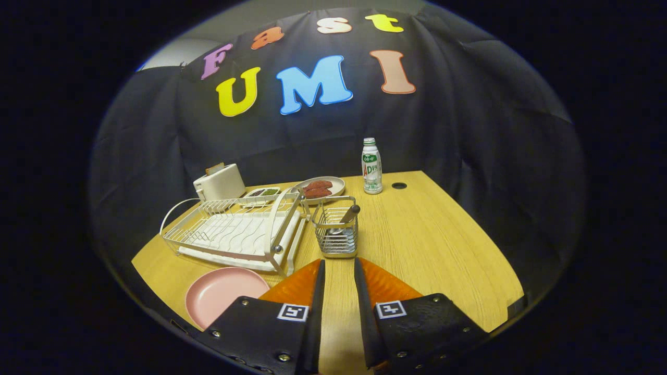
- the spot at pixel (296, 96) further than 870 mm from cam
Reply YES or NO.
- NO
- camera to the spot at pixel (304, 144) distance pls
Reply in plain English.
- The depth is 729 mm.
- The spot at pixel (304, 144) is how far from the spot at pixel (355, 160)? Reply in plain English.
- That's roughly 241 mm.
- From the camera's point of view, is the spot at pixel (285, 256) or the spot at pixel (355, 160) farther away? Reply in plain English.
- the spot at pixel (355, 160)
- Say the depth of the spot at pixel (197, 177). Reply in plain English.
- It's 825 mm away.
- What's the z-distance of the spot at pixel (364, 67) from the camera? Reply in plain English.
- The spot at pixel (364, 67) sits about 528 mm away.
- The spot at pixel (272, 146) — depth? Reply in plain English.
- Estimated at 749 mm.
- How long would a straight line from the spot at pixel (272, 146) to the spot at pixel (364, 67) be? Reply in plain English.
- ~603 mm
